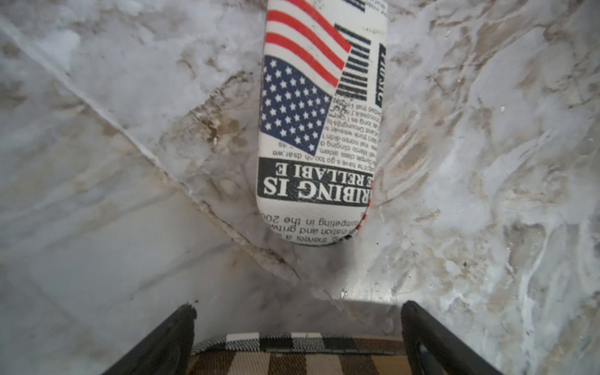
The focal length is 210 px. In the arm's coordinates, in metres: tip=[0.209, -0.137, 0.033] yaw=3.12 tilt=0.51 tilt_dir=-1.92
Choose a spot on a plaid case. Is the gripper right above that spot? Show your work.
Plaid case: at (242, 353)
Going straight down, the gripper lands at: (289, 290)
Error right in the picture ≈ -0.025 m
Error up in the picture ≈ -0.023 m
Picture right, in the arm's axes = (cos(yaw), sin(yaw)) = (cos(3.12), sin(3.12)) = (-1.000, 0.022)
Picture up, in the arm's axes = (-sin(yaw), cos(yaw)) = (-0.022, -1.000)
Move = error right * picture right + error up * picture up = -0.025 * (-1.000, 0.022) + (-0.023) * (-0.022, -1.000) = (0.026, 0.022) m
New position = tip + move = (0.209, -0.137) + (0.026, 0.022) = (0.235, -0.115) m
Length of the move = sqrt(0.026^2 + 0.022^2) = 0.034 m
Lined up (within 0.02 m)? 0.034 >= 0.02, so no
